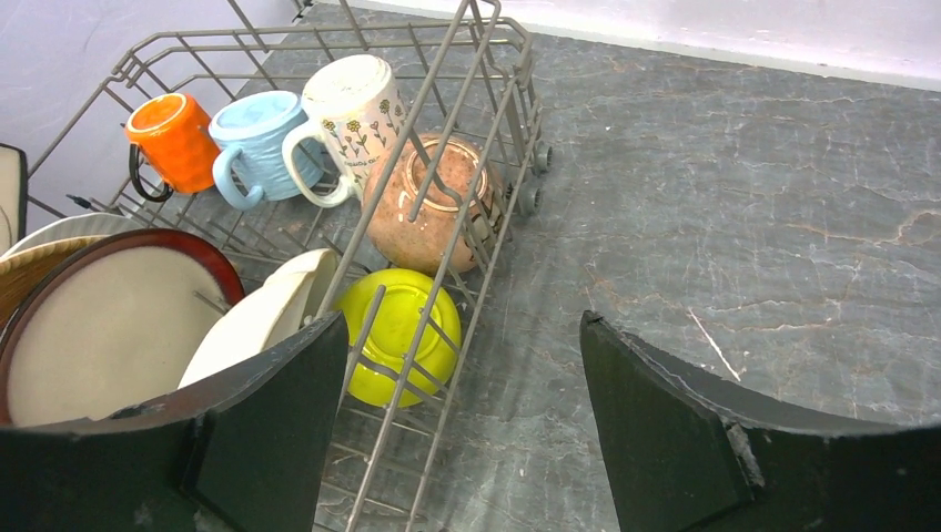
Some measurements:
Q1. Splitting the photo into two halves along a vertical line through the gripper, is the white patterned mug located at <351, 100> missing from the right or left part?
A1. Right.

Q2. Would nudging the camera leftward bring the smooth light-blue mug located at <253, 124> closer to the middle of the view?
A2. Yes.

